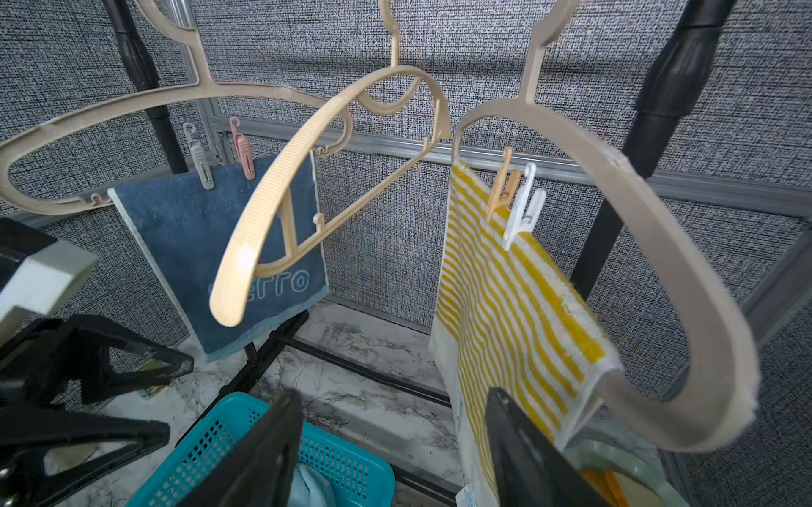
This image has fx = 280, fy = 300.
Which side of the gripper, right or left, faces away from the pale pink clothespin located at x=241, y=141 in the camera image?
right
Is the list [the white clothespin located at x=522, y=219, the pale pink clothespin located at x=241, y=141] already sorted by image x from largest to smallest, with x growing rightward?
yes
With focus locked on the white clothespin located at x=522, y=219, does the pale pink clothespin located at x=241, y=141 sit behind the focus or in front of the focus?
behind the focus
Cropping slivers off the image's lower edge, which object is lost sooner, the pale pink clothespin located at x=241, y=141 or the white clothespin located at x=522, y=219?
the white clothespin
